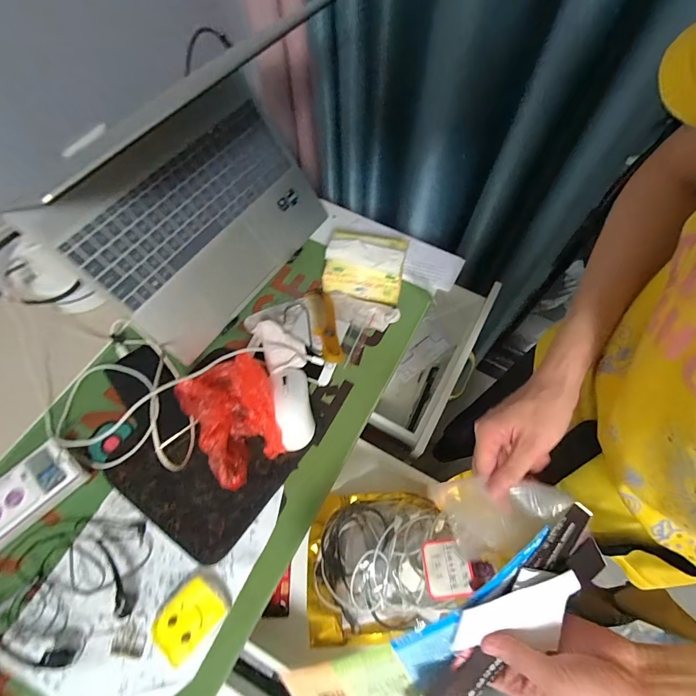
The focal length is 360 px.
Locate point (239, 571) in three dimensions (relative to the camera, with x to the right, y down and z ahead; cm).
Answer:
(-12.9, 26.8, 42.6)

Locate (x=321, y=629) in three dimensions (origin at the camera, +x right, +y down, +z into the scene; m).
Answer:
(-0.034, 0.381, 0.472)

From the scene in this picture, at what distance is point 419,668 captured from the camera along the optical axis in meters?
0.263

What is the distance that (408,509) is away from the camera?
0.498 meters

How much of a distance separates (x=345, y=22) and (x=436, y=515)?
27.79 inches

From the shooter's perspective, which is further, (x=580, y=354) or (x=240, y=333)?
(x=240, y=333)

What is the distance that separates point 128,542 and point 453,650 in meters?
0.393

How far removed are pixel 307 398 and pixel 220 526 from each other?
0.195 metres

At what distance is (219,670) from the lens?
38.6 centimetres

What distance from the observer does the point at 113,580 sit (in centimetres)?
42.6

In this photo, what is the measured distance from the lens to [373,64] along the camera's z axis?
0.610 meters

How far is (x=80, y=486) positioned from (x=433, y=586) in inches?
18.24

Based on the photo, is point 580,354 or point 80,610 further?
point 80,610

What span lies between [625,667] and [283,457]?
0.388m

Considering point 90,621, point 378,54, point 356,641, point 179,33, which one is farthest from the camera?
point 179,33

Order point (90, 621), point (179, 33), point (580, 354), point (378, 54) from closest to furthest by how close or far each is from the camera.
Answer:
point (580, 354) → point (90, 621) → point (378, 54) → point (179, 33)

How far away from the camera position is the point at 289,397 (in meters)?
0.502

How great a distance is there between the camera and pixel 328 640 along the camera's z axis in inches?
18.15

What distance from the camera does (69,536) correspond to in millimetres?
446

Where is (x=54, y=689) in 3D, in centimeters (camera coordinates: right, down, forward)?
(-30.9, 36.3, 37.8)

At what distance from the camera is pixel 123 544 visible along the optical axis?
0.443 m

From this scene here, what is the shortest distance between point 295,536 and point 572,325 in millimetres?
389

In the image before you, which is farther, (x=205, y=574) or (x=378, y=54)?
(x=378, y=54)
